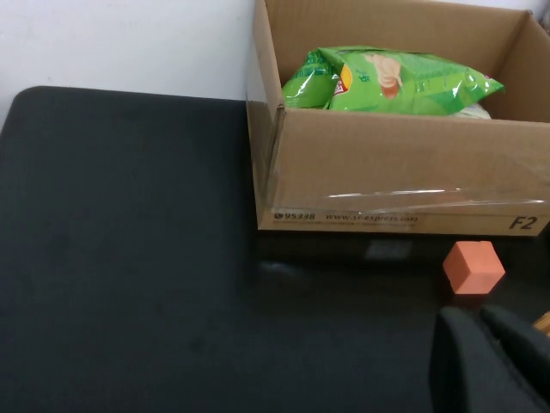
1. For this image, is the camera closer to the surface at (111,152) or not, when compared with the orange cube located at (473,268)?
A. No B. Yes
A.
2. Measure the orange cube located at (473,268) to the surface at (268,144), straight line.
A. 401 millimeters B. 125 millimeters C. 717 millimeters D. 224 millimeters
D.
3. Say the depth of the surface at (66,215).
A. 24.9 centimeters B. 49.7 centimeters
B.
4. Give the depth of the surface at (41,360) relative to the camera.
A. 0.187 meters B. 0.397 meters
B.
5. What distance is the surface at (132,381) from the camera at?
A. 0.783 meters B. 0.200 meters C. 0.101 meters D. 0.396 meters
D.
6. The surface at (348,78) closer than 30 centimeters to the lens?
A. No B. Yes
A.
